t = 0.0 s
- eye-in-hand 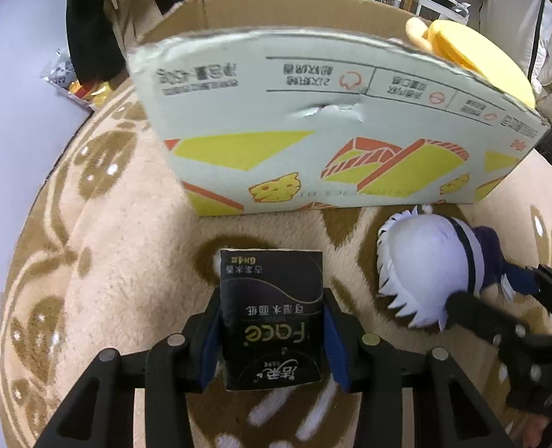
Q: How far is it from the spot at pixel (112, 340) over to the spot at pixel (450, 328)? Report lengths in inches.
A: about 9.2 in
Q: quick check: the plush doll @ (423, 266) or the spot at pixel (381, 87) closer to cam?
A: the spot at pixel (381, 87)
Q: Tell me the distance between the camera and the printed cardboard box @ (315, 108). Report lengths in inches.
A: about 3.1 in
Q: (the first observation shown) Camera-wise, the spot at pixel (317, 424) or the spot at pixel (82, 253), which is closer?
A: the spot at pixel (317, 424)
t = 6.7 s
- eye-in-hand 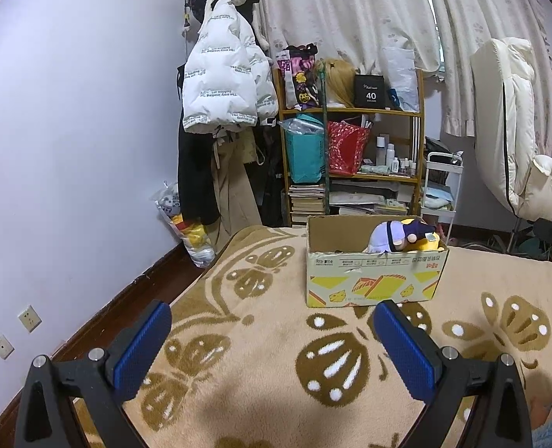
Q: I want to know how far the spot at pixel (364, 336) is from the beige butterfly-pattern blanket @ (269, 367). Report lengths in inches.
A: about 6.2 in
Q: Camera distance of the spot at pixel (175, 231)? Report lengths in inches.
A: about 47.2 in
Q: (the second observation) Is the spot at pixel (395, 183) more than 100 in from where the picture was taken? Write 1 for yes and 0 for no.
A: 0
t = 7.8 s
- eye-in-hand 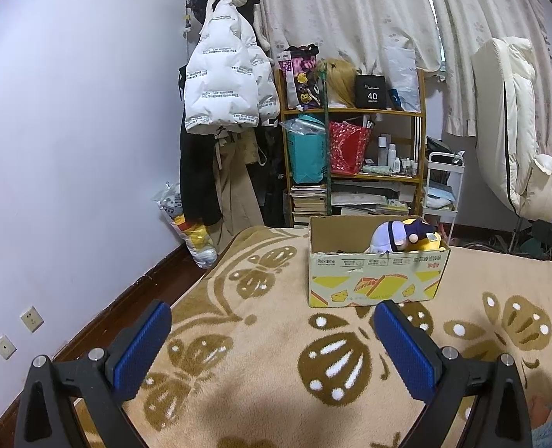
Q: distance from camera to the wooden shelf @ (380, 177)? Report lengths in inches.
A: about 42.1 in
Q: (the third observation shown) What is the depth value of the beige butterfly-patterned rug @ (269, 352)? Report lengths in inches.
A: about 12.6 in
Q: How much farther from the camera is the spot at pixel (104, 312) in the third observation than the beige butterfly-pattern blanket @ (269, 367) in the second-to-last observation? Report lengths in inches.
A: 22.6 in
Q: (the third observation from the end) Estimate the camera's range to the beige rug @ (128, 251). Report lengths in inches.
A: about 5.6 in
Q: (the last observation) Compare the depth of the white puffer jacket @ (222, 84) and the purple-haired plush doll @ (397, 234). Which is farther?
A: the white puffer jacket
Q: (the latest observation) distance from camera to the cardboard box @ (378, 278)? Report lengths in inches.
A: about 13.9 in
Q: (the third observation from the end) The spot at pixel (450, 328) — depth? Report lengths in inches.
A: about 5.0 in
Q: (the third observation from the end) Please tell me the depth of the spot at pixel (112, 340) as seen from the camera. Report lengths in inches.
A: about 4.6 in
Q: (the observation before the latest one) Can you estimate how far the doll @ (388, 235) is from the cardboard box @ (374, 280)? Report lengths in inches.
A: about 3.0 in
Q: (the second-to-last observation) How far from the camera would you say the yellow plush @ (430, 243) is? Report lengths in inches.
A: about 13.2 in
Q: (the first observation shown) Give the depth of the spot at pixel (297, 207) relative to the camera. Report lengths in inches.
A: about 5.8 in
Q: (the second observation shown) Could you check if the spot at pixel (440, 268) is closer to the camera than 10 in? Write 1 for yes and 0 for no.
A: 0
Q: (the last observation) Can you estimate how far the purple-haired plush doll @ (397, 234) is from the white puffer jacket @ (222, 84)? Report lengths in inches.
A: about 31.5 in
